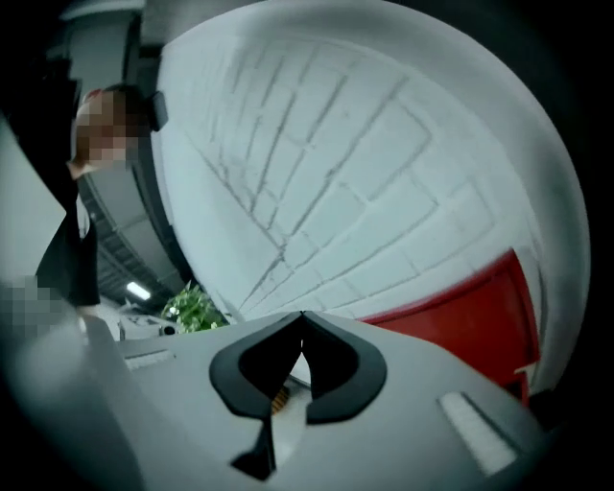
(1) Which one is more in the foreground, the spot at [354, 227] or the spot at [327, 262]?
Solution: The spot at [354, 227].
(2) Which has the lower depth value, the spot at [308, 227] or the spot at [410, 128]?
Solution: The spot at [410, 128].
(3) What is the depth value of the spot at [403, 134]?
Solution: 126 millimetres.
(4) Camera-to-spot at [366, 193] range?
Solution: 186 millimetres.
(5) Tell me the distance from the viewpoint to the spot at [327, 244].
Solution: 266 millimetres.
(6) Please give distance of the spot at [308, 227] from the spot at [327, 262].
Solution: 79 millimetres.
